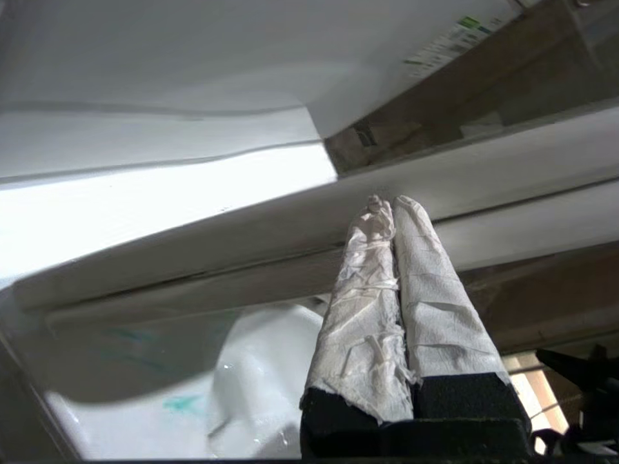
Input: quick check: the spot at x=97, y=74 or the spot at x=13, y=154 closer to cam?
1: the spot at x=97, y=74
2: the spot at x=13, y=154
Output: 1
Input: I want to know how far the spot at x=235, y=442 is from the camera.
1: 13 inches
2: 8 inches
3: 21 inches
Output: 3
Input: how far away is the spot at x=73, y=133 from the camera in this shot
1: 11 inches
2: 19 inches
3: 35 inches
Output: 1
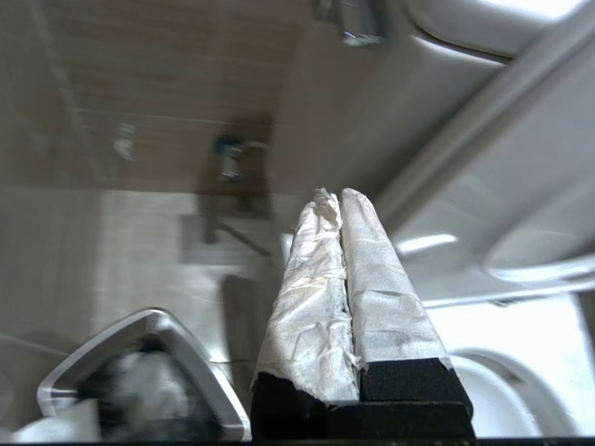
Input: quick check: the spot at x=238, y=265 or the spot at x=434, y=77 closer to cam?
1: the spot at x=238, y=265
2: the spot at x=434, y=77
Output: 2
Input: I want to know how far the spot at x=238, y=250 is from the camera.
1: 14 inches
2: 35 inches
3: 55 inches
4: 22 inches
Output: 2
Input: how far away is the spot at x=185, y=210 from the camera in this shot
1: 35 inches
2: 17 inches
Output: 1
